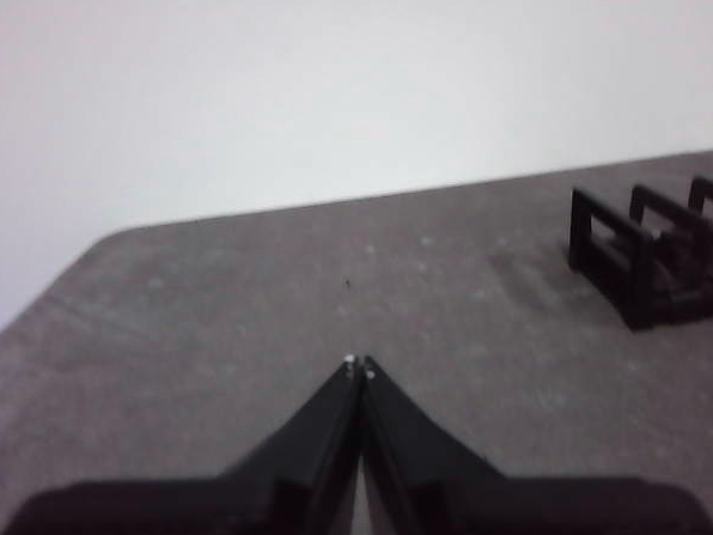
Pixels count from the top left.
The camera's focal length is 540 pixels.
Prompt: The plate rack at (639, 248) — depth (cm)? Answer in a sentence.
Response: From the lens, the plate rack at (639, 248) is about 39.1 cm away.

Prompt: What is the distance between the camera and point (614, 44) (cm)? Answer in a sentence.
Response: Point (614, 44) is at a depth of 73.6 cm.

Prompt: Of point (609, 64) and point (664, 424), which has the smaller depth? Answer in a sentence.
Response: Of point (609, 64) and point (664, 424), nearest the camera position is point (664, 424).

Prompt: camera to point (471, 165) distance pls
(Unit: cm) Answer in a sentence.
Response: In this image, the depth of point (471, 165) is roughly 79.8 cm.

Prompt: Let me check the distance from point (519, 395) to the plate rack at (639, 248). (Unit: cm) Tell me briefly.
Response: Straight-line distance, point (519, 395) to the plate rack at (639, 248): 14.0 cm.

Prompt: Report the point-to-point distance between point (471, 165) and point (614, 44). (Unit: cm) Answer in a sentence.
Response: Between point (471, 165) and point (614, 44), the distance is 24.3 cm.

